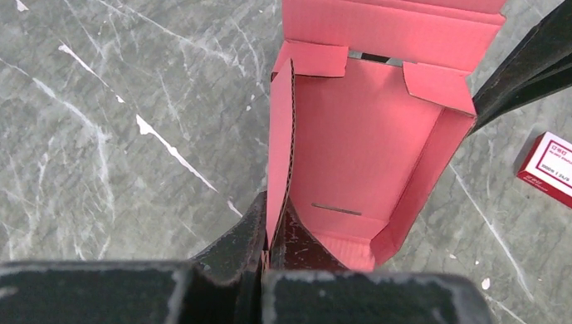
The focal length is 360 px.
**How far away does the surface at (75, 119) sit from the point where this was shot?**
32 cm

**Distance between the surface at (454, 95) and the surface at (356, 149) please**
5 cm

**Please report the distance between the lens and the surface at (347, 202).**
21 cm

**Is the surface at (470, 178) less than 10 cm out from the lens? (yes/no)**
no

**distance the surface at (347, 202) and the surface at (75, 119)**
26 cm

